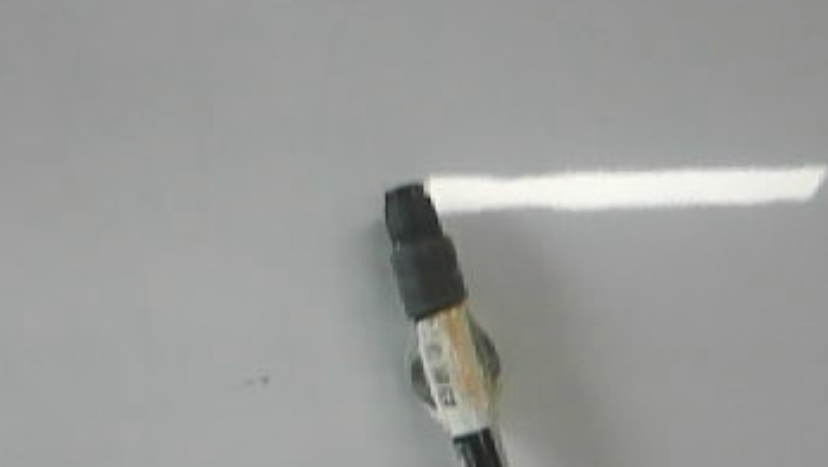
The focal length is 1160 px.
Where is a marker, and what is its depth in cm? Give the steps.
Location: (453, 358)
Edge pixels: (426, 405), (495, 388)
Size in pixels = √((495 − 426)² + (405 − 388)²) = 71 px
Actual size ≈ 2.2 cm
Distance = focal length × actual size ÷ size in pixels = 1160 × 2.2 ÷ 71 = 35.9 cm
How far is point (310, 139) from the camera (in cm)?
37.4
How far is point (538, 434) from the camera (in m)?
0.39
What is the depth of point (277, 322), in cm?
38.1
